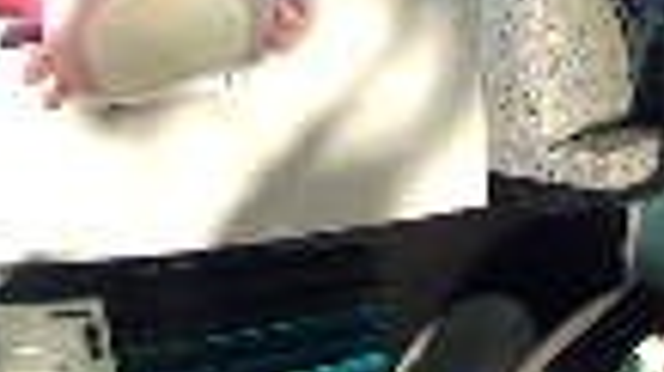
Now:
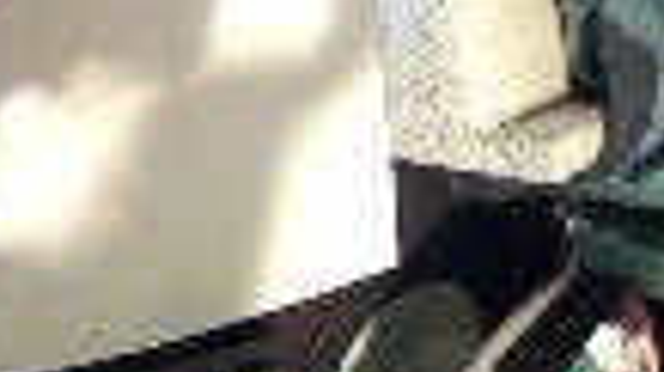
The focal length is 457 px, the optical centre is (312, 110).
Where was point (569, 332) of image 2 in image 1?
[621, 336]
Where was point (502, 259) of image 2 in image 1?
[557, 273]
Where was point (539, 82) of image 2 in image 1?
[605, 102]
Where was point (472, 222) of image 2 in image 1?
[533, 235]
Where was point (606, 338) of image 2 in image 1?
[654, 346]
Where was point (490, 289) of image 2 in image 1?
[541, 302]
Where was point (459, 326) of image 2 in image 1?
[511, 335]
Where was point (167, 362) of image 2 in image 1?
[303, 267]
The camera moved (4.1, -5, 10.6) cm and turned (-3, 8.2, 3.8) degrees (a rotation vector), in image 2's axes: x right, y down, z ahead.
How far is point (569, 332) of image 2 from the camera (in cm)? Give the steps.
Match in image 1: (621, 336)
Lens distortion: too large to triangulate
Estimated depth: about 78.5 cm
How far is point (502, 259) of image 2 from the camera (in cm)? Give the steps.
Match in image 1: (557, 273)
Lens distortion: too large to triangulate
Estimated depth: about 161.2 cm
